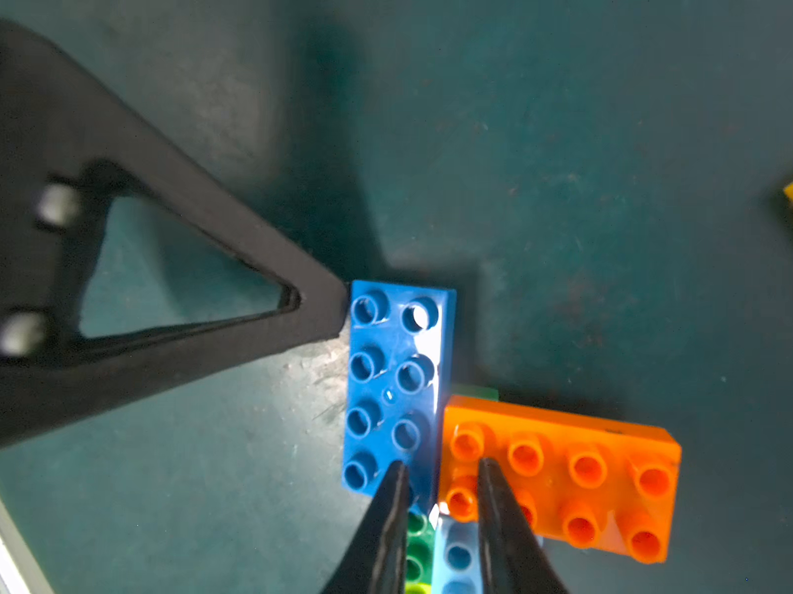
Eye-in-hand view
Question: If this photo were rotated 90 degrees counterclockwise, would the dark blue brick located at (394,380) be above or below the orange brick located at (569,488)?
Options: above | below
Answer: below

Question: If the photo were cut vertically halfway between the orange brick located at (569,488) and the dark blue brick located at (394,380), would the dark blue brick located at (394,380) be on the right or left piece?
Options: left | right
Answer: left

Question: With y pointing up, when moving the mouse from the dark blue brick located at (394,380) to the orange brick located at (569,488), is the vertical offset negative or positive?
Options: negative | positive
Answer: negative

